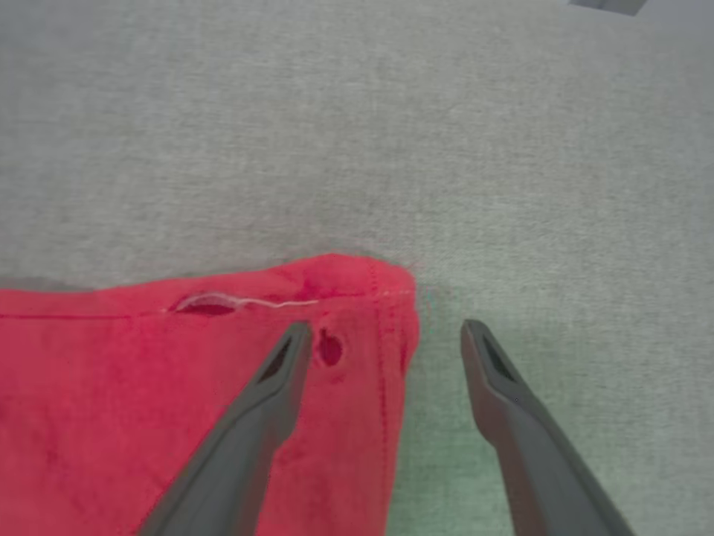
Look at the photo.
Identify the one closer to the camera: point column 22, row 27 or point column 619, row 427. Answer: point column 619, row 427
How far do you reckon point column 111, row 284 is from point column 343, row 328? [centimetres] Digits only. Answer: 8.7
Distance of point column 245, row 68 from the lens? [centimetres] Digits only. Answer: 17.0
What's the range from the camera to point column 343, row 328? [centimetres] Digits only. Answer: 13.0
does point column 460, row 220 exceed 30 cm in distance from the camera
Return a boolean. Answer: false
